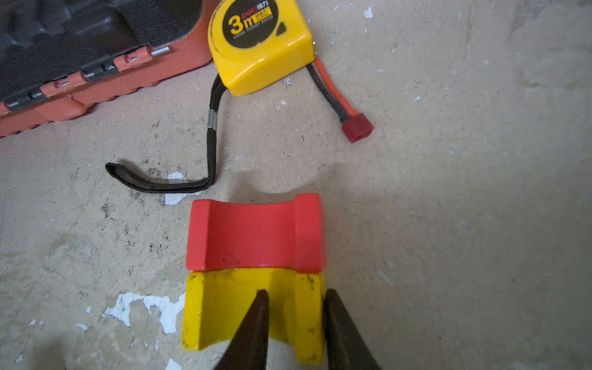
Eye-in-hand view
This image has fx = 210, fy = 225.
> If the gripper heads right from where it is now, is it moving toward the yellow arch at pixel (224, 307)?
No
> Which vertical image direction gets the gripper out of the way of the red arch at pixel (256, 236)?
Down
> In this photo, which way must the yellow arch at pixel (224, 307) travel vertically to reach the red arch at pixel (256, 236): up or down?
Up
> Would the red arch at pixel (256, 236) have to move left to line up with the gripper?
No
